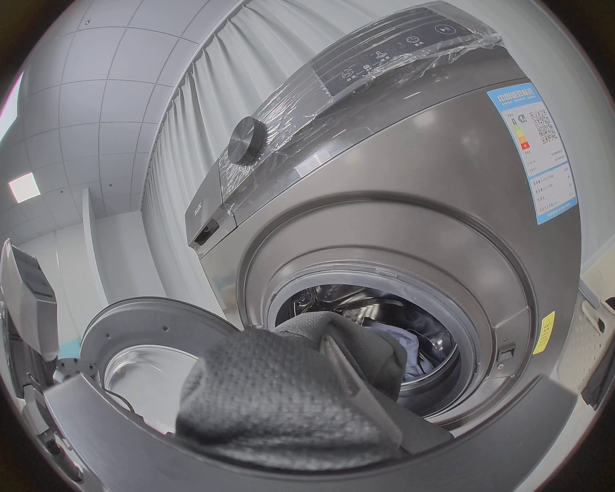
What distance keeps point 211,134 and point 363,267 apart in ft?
4.56

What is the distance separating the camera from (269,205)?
18.5 cm

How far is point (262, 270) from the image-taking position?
0.789 ft

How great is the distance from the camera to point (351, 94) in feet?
0.34

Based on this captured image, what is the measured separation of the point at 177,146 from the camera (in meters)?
1.28

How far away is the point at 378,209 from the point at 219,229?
0.24 m

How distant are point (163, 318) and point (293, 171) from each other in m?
0.32

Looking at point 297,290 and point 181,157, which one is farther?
point 181,157

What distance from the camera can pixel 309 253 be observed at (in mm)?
190

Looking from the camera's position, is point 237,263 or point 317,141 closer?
point 317,141

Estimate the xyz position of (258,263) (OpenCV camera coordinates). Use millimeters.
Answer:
(-73, 27, 239)

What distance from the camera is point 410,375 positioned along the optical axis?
0.26 m

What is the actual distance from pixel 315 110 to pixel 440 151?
0.11 m

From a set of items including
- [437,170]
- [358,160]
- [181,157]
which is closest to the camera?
[437,170]

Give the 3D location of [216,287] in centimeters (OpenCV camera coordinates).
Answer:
(-20.3, 9.3, 33.5)

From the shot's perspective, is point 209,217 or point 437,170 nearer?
point 437,170

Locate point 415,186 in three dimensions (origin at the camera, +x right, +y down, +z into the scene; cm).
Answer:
(8.2, -4.5, 11.0)

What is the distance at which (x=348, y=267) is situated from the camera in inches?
6.43

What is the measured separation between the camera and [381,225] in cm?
13.8

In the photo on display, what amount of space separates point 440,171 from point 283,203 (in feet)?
0.48

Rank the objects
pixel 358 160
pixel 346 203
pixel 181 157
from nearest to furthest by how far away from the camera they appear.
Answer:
pixel 358 160
pixel 346 203
pixel 181 157

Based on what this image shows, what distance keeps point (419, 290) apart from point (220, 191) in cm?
27.3

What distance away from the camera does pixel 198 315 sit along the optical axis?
0.25 meters
